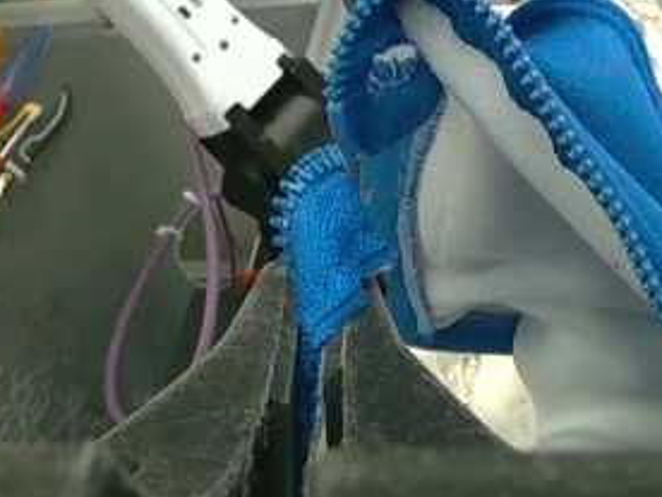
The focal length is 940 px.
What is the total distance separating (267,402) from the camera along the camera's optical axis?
3.58 inches

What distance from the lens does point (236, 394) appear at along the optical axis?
0.09 meters

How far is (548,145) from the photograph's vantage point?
130 millimetres

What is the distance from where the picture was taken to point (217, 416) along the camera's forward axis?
0.09m

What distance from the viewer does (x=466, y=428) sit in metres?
0.08

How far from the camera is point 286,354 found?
0.11 m

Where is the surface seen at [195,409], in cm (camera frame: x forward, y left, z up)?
(9.0, 1.3, -1.5)

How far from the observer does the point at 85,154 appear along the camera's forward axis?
0.80 metres

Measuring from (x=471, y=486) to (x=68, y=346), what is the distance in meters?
0.68

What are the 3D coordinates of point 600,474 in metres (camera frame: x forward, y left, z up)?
(0.033, -0.009, -0.008)

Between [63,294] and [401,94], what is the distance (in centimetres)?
61.2

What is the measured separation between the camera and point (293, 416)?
9.0 centimetres

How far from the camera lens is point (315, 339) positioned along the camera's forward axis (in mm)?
111

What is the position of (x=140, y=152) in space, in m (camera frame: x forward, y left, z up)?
(0.776, 0.156, 0.080)
